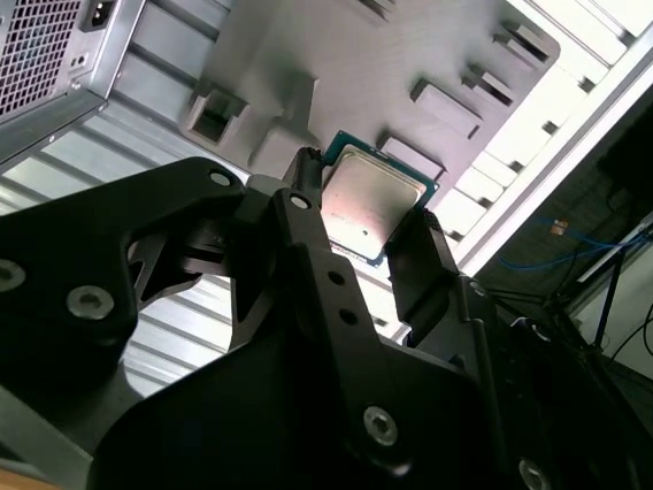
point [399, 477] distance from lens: 0.061 m
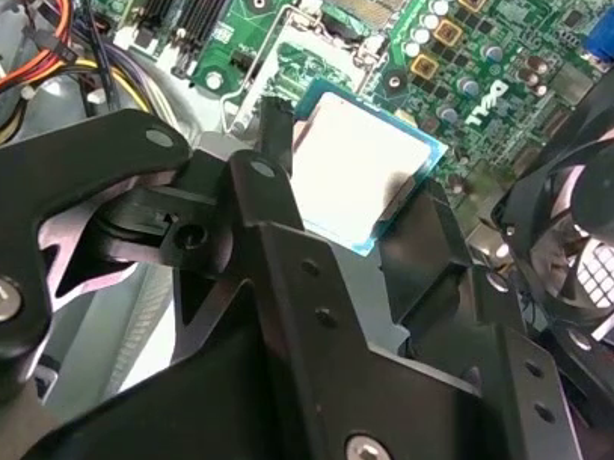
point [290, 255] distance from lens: 0.090 m
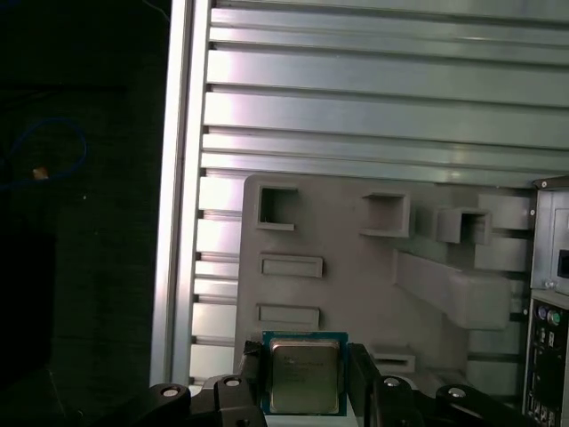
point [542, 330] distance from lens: 0.306 m
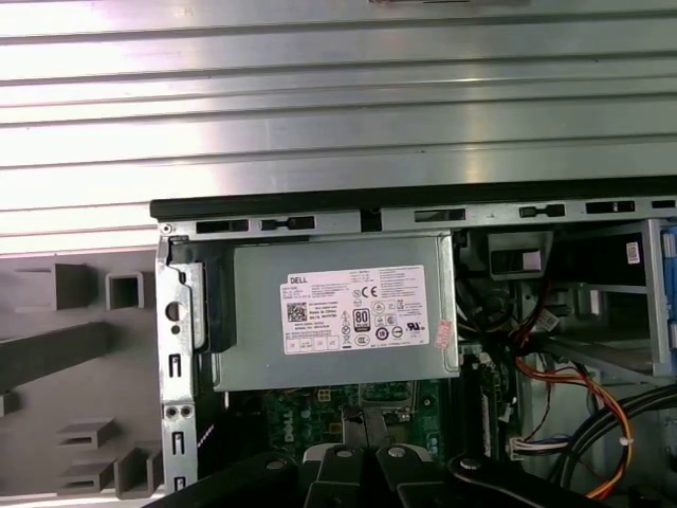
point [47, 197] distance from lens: 0.380 m
